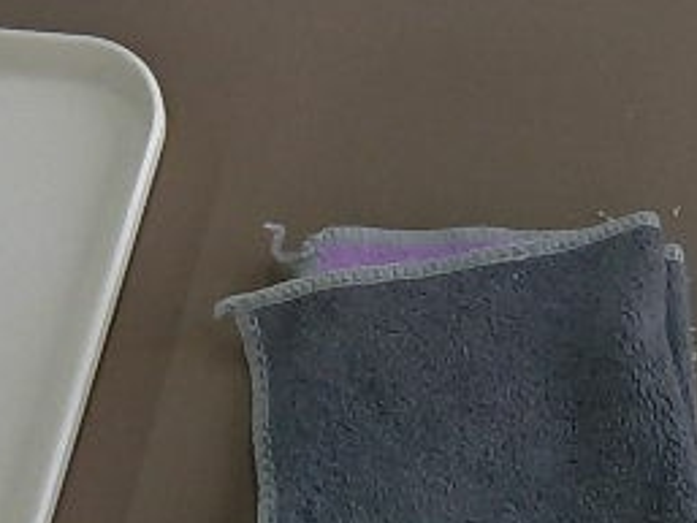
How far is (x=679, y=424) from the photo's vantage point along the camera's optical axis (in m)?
0.330

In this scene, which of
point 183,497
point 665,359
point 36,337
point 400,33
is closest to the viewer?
point 665,359

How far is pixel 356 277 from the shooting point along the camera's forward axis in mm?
373

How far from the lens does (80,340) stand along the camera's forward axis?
0.394 meters

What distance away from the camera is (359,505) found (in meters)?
0.345

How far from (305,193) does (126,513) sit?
0.112m

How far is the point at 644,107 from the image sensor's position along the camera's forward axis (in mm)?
396

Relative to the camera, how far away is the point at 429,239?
0.380m

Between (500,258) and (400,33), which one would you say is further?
(400,33)

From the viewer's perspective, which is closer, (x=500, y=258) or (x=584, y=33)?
(x=500, y=258)

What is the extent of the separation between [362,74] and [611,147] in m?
0.087

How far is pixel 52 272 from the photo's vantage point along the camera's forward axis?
0.408 metres

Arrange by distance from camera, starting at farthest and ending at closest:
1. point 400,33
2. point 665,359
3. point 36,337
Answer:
point 400,33, point 36,337, point 665,359

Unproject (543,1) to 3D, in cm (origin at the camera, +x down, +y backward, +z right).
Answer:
(-8.7, -42.1, 6.5)

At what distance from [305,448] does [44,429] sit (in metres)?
0.081

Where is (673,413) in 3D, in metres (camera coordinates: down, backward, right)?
(0.041, -0.331, 0.088)

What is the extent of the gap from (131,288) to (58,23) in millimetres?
109

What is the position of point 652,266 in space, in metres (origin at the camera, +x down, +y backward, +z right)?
(0.001, -0.354, 0.087)

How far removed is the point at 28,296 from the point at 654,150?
0.200m

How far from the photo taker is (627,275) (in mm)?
354

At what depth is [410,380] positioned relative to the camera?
359mm

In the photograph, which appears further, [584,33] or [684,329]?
[584,33]

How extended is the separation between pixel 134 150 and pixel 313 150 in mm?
57
